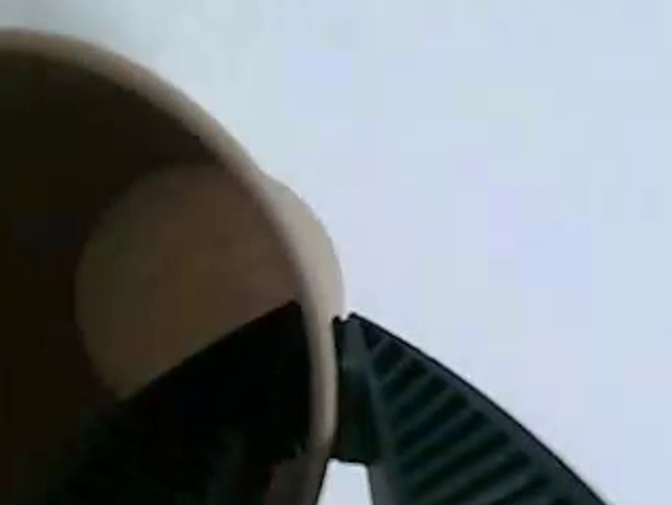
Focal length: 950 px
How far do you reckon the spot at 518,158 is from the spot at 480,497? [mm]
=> approx. 185 millimetres
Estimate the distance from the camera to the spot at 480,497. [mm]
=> approx. 97 millimetres
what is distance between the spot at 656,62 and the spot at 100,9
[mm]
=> approx. 174 millimetres
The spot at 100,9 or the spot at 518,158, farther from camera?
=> the spot at 518,158
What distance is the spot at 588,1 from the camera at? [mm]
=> approx. 273 millimetres
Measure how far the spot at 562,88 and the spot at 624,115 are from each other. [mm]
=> approx. 27 millimetres
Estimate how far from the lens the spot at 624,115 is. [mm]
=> approx. 289 millimetres
